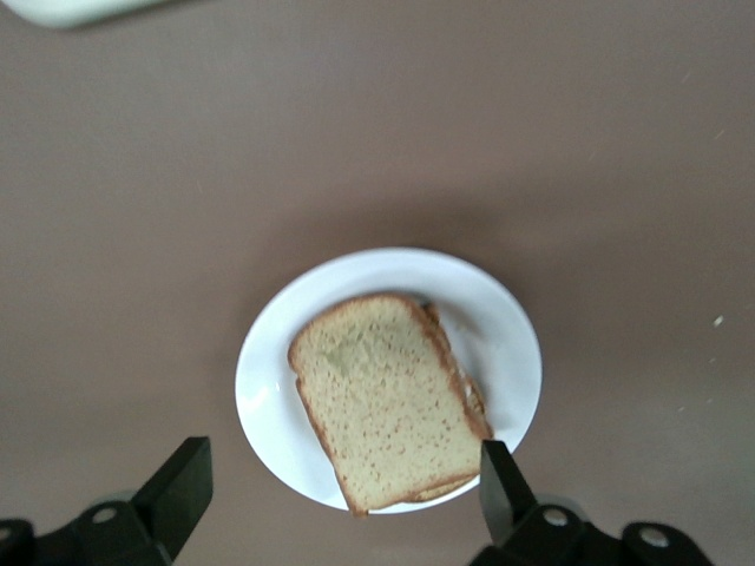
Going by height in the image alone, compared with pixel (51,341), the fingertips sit lower.
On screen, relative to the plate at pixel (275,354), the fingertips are lower.
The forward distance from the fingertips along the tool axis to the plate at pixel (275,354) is 16.4 centimeters.
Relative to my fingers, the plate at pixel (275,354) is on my left.
